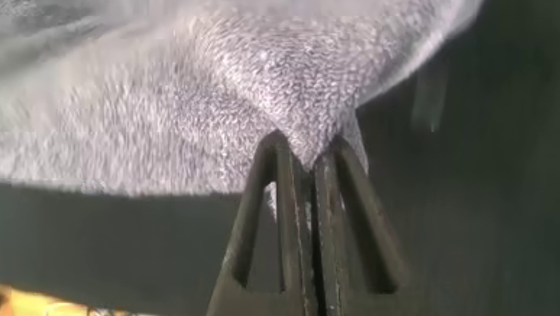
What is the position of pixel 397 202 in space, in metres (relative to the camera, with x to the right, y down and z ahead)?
(0.063, 0.024, 0.253)

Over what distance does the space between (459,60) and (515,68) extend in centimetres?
2.5

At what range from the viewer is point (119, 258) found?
31.9cm

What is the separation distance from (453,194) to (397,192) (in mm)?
28

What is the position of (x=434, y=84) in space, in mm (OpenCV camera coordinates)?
(75, -35, 232)

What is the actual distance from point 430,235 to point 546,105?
8.5cm

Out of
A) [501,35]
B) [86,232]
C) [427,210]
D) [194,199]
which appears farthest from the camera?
[86,232]

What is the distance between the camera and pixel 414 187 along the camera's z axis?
0.815 ft

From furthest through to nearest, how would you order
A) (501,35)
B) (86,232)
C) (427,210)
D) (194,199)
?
1. (86,232)
2. (194,199)
3. (427,210)
4. (501,35)

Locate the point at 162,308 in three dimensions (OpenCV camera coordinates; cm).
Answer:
(-8.0, 10.3, 31.7)

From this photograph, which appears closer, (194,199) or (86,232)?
(194,199)

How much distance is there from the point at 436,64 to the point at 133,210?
0.203 meters

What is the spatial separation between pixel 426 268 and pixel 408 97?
95 millimetres

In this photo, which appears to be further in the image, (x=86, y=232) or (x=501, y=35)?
(x=86, y=232)

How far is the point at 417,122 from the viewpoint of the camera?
0.239 meters

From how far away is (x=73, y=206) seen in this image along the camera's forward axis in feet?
1.047

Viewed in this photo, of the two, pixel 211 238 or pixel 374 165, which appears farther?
pixel 211 238

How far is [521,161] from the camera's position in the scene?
23.1 cm

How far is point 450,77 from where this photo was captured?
22.9 cm

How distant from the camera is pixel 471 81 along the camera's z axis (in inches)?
8.93

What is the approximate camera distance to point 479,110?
23.0cm

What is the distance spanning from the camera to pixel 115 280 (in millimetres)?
325

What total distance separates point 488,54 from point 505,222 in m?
0.085
